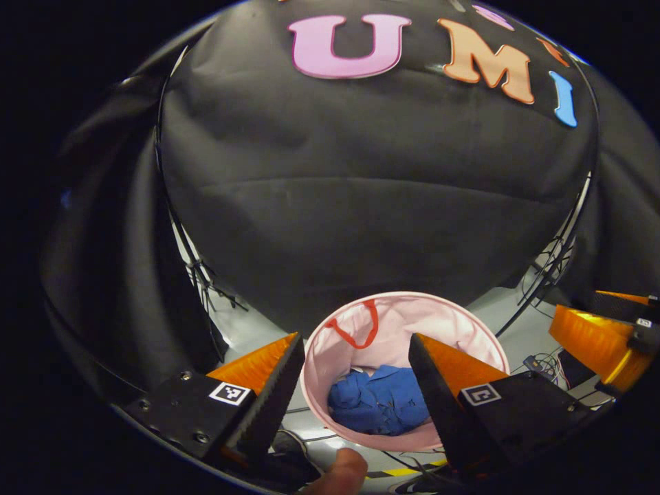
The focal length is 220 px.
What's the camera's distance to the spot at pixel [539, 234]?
Looks like 53.0 cm.
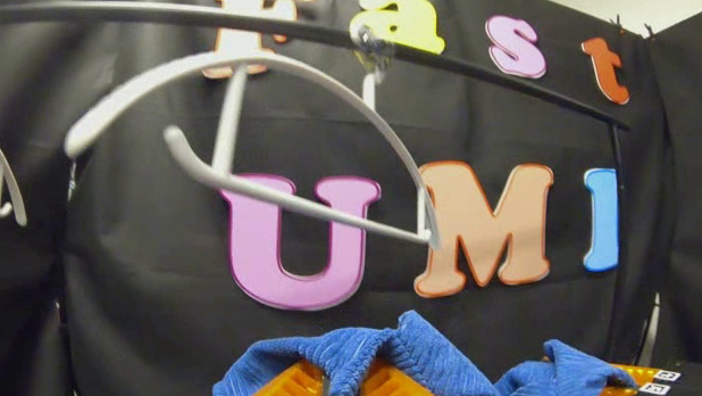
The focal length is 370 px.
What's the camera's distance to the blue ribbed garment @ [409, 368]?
Looks like 13.2 cm.
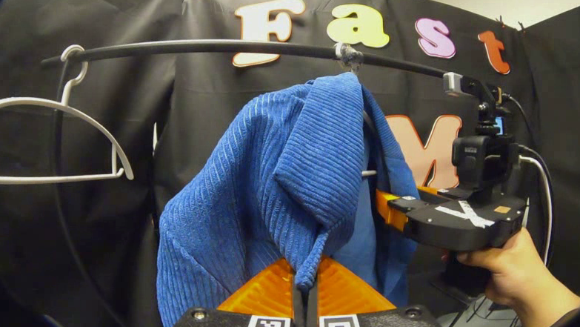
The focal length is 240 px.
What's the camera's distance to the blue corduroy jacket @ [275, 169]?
Looks like 13.4 cm.
